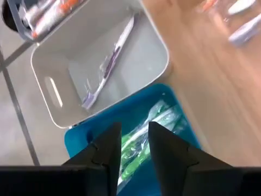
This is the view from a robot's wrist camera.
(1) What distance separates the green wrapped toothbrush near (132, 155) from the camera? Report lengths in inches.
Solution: Somewhere near 9.9 inches.
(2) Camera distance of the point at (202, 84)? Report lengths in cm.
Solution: Estimated at 25.8 centimeters.
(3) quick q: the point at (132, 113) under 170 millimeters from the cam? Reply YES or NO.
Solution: NO
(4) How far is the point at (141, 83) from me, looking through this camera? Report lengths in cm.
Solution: Somewhere near 29.0 centimeters.
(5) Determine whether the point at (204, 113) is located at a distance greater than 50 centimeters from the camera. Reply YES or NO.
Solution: NO
